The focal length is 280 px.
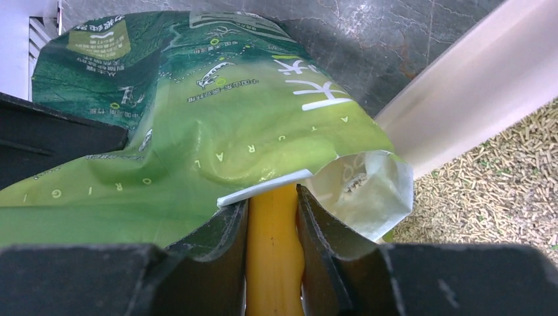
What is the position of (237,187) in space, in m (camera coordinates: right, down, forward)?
(-0.017, 0.012, 0.118)

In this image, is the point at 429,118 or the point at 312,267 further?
the point at 429,118

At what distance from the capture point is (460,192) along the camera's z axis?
0.25 metres

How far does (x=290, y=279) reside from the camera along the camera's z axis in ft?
0.30

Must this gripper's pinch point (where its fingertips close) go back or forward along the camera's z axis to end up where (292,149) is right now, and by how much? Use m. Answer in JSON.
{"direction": "back", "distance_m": 0.033}

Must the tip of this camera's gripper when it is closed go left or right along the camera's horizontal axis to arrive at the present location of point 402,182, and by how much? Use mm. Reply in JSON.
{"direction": "right", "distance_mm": 64}

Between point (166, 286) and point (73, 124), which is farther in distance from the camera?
point (73, 124)

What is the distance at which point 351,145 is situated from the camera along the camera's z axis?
0.12m

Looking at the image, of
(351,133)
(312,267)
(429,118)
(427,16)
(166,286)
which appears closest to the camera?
(166,286)

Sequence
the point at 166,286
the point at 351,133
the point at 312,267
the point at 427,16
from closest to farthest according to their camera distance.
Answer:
the point at 166,286
the point at 312,267
the point at 351,133
the point at 427,16

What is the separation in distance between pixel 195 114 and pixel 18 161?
0.10 metres

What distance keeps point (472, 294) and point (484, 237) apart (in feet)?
0.89

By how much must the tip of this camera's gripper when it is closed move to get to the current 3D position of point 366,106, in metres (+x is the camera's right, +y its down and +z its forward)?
(0.090, -0.070, 0.133)

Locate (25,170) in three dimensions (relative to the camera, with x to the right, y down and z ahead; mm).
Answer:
(-131, 6, 146)

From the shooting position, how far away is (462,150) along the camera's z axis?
13.2 cm

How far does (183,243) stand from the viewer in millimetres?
78

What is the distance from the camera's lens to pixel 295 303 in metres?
0.09

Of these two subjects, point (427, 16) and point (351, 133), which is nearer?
point (351, 133)

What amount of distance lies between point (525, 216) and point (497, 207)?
0.02 m

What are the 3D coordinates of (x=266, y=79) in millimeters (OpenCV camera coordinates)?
(-6, -42, 149)

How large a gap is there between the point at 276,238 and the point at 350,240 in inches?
1.24

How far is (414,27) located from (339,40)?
66 mm

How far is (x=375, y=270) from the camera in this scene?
0.127 ft

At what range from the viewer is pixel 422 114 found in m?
0.16

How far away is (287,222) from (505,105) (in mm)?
102

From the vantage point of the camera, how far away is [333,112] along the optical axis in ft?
0.43

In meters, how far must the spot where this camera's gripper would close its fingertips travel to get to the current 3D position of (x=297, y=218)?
0.04
